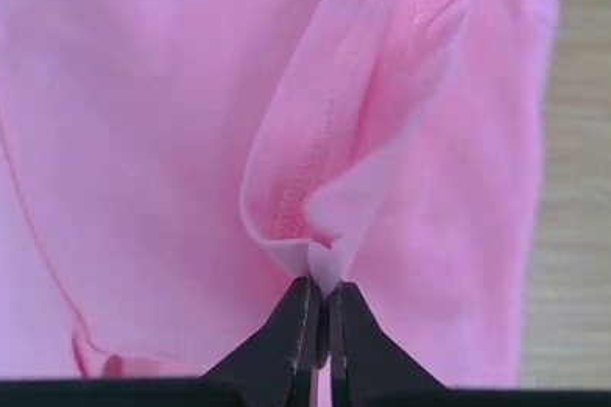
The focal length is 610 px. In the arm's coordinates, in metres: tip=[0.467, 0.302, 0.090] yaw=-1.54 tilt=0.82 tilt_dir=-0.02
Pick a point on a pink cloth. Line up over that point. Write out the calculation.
Pink cloth: pixel (175, 81)
Where the gripper would land: (318, 274)
Error right in the picture ≈ -0.044 m
Error up in the picture ≈ 0.059 m
Picture right, in the arm's axes = (cos(yaw), sin(yaw)) = (cos(-1.54), sin(-1.54)) = (0.031, -1.000)
Picture up, in the arm's axes = (-sin(yaw), cos(yaw)) = (1.000, 0.031)
Move = error right × picture right + error up × picture up = -0.044 × (0.031, -1.000) + 0.059 × (1.000, 0.031) = (0.058, 0.046) m
Target = tip + move = (0.467, 0.302) + (0.058, 0.046) = (0.525, 0.348) m
Distance to move = √(0.058² + 0.046²) = 0.074 m
Lined up before moving (within 0.02 m)? 0.074 ≥ 0.02, so no
